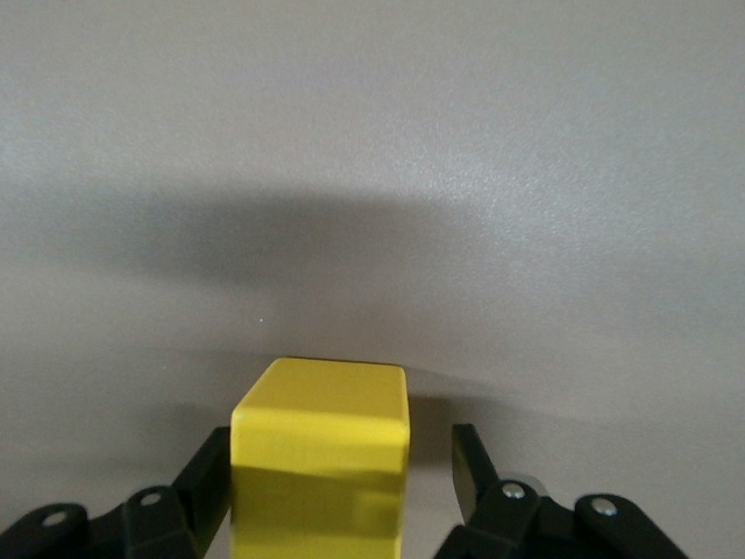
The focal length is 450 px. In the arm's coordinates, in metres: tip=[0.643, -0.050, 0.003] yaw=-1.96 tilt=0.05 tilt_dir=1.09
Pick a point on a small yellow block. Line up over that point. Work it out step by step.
Small yellow block: at (319, 433)
Where the gripper would land: (345, 445)
Gap right in the image ≈ -0.003 m
Gap up in the image ≈ 0.023 m
Image right, in the arm's axes = (cos(yaw), sin(yaw)) = (cos(-1.96), sin(-1.96)) = (-0.379, -0.925)
Image up, in the arm's axes = (-sin(yaw), cos(yaw)) = (0.925, -0.379)
Move = gap right * image right + gap up * image up = -0.003 * (-0.379, -0.925) + 0.023 * (0.925, -0.379) = (0.022, -0.006) m
Goal = tip + move = (0.643, -0.050) + (0.022, -0.006) = (0.665, -0.056) m
Length of the move = sqrt(0.022^2 + (-0.006)^2) = 0.023 m
Lined up before the move (within 0.02 m)? 0.023 >= 0.02, so no
